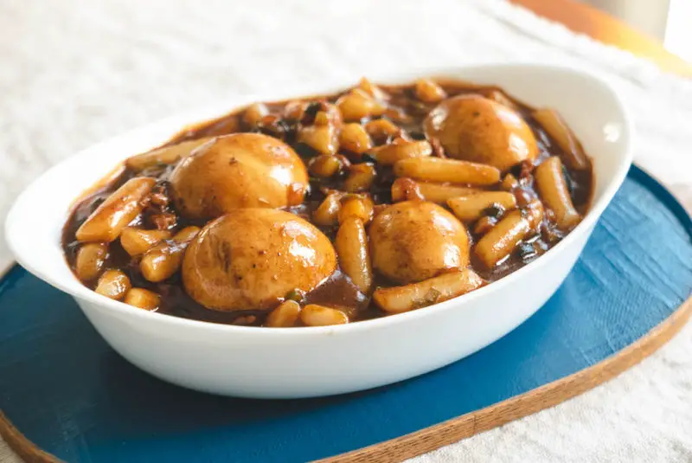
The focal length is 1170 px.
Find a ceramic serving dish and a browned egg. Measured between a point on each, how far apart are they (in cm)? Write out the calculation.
Ceramic serving dish: pixel (326, 345), depth ≈ 39.0 cm
Browned egg: pixel (255, 260), depth ≈ 41.3 cm
Difference in the image plane ≈ 3.8 cm
Depth difference = 41.3 − 39.0 = 2.3 cm
Total distance = √(difference in the image plane² + depth difference²) = √(3.8² + 2.3²) = 4.4 cm
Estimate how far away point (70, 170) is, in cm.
48.4
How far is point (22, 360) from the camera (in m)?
0.45
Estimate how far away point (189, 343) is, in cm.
39.6
